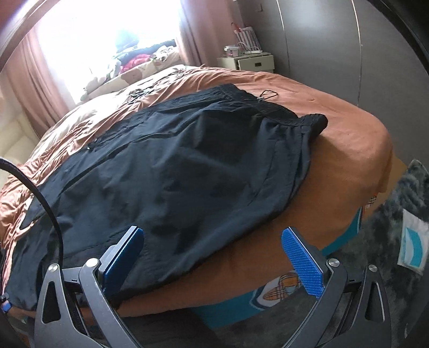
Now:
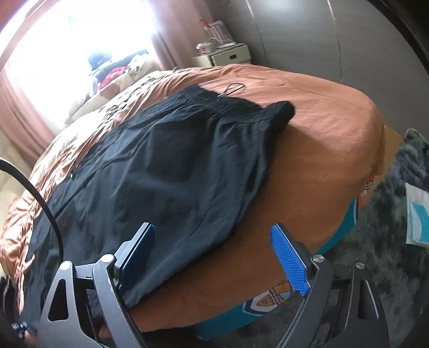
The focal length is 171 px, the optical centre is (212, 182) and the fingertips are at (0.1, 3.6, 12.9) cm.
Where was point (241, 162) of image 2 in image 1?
[289, 154]
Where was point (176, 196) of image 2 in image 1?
[229, 174]
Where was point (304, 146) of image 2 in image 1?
[332, 153]
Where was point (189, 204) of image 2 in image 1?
[243, 181]
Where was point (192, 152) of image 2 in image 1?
[240, 140]
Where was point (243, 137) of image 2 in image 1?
[287, 135]
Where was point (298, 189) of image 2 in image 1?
[330, 182]
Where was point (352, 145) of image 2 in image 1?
[367, 159]
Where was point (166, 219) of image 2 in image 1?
[220, 191]
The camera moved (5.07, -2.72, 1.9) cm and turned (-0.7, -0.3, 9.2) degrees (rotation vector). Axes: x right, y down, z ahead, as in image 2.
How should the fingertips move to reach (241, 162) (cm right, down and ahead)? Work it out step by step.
Match in image 1: (289, 154)
Lens distortion: too large to triangulate
Estimated depth: about 14.6 cm
Right of the camera = (x - centre x) * depth / focal length = (241 - 212) * 14.6 / 171 = 2.5 cm
Down from the camera = (y - centre y) * depth / focal length = (162 - 182) * 14.6 / 171 = -1.7 cm
Offset = (right, down, depth) - fingertips = (2.5, -1.7, 14.6) - (0.1, 3.6, 12.9) = (2.4, -5.3, 1.7) cm
Between the fingers? no
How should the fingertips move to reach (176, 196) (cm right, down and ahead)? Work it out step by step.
Match in image 1: (229, 174)
Lens distortion: small
With the camera's turn undone = (229, 174) rotated by (0.7, 0.3, -9.2) degrees = (228, 169)
Disparity in x = 228 - 176 = 52 px
Pixels from centre = 228 - 212 = 16 px
Depth = (focal length * move right - pixels from centre * move ahead) / disparity = (171 * 5.07 - 16 * 1.9) / 52 = (866.97 - 30.4) / 52 = 836.57 / 52 = 16.1 cm
Right of the camera = (x - centre x) * depth / focal length = (176 - 212) * 16.1 / 171 = -3.4 cm
Down from the camera = (y - centre y) * depth / focal length = (196 - 182) * 16.1 / 171 = 1.3 cm
Offset = (right, down, depth) - fingertips = (-3.4, 1.3, 16.1) - (0.1, 3.6, 12.9) = (-3.5, -2.3, 3.2) cm
Between the fingers? no
